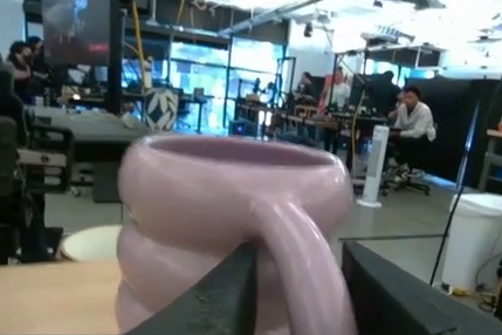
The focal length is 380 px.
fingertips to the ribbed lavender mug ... left by 2.5 cm, up by 1.8 cm and forward by 0.2 cm
